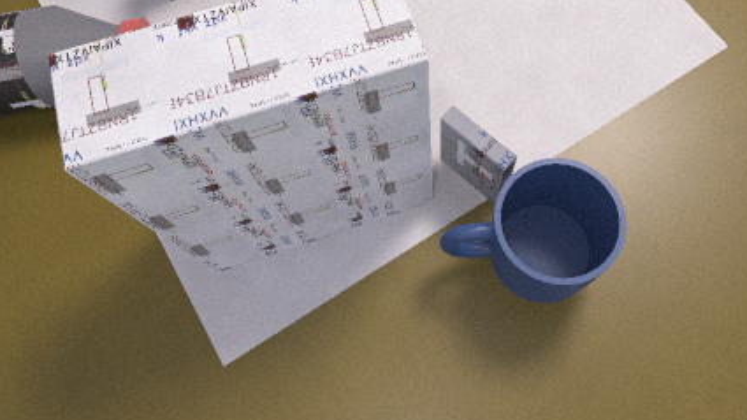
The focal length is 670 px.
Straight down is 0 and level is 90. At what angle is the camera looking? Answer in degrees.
18°
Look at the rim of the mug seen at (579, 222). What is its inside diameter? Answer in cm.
6.5 cm
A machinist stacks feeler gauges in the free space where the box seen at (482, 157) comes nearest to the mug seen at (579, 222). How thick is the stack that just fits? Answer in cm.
0.5 cm
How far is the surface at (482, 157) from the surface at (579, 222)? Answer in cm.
8.9 cm
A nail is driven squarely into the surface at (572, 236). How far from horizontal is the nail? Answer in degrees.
89°
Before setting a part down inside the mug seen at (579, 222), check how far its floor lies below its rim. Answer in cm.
7.0 cm
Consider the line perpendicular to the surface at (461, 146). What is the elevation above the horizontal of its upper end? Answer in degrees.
1°
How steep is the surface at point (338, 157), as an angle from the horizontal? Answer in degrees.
90°
